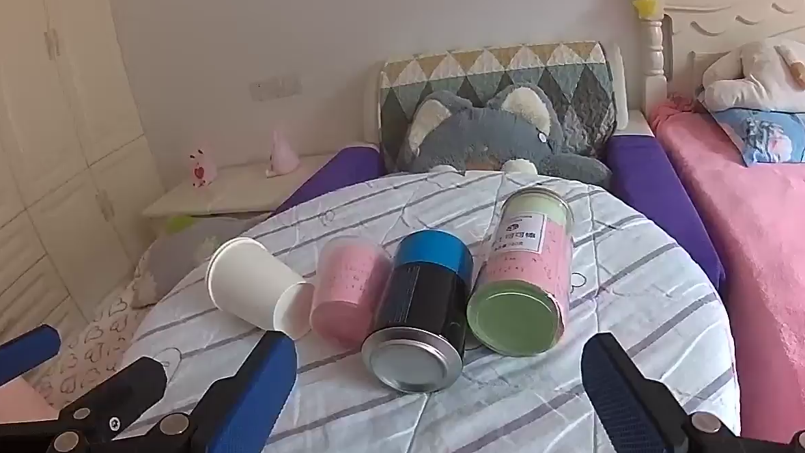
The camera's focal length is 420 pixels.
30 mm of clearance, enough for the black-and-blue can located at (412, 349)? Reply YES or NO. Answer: NO
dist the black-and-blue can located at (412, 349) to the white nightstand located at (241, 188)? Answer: approximately 140.6 cm
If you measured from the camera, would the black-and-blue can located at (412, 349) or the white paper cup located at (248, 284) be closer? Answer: the black-and-blue can
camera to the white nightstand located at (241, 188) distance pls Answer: approximately 143.8 cm
